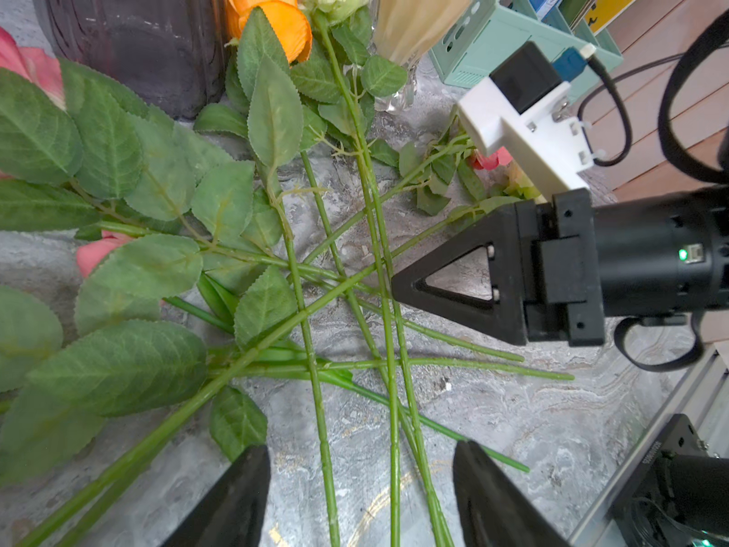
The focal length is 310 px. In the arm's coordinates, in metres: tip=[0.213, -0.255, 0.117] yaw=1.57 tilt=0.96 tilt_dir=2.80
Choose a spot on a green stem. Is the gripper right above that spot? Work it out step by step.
Green stem: pixel (273, 188)
Spot straight below the gripper: (286, 438)
Error right in the image ≈ -0.029 m
Error up in the image ≈ 0.137 m
Image right, in the arm's axes = (cos(yaw), sin(yaw)) = (cos(1.57), sin(1.57)) = (0.001, 1.000)
Image up, in the arm's axes = (-sin(yaw), cos(yaw)) = (-1.000, 0.001)
Move = error right · image right + error up · image up = -0.029 · (0.001, 1.000) + 0.137 · (-1.000, 0.001) = (-0.137, -0.029) m
New position = tip + move = (0.213, -0.255) + (-0.137, -0.029) = (0.076, -0.284) m
Length of the move = √((-0.137)² + (-0.029)²) = 0.140 m
Lined up (within 0.02 m)? 0.140 ≥ 0.02, so no
